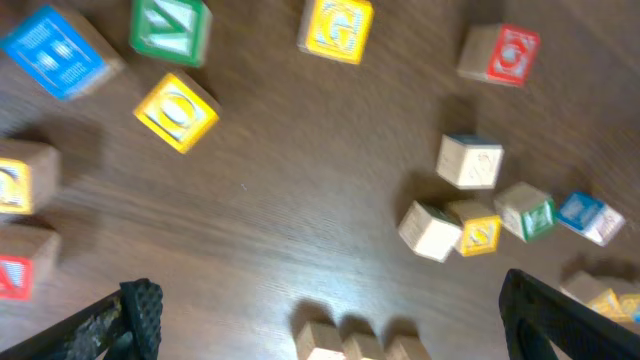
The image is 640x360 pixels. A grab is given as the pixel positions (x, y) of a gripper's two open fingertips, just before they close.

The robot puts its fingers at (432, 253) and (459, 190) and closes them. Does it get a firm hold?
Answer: Yes

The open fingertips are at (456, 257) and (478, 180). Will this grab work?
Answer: Yes

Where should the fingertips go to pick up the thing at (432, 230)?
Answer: [[393, 240], [487, 201]]

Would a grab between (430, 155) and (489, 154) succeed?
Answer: Yes

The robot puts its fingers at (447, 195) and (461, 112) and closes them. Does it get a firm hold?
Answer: Yes

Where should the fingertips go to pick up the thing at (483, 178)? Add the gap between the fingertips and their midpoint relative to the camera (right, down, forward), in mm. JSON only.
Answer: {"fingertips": [[444, 200], [472, 107]], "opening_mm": 75, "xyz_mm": [105, -19, 248]}

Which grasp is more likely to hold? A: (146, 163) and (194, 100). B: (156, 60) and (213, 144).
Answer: B

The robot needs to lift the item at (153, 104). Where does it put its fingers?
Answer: [[154, 138], [214, 73]]

